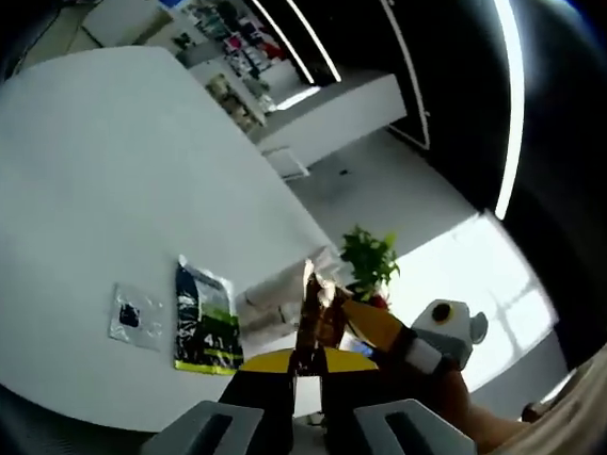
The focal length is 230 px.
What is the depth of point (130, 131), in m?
0.28
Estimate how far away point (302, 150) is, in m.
2.70
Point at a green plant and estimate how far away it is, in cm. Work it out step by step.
Pixel: (370, 256)
Endpoints: (366, 230), (374, 292)
Apparent size = √((374 − 366)² + (292 − 230)²) = 63 px
Physical size ≈ 32.1 cm
Distance from the camera = focal length × physical size / apparent size = 230 × 32.1 / 63 = 117.2 cm
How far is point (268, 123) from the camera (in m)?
2.57
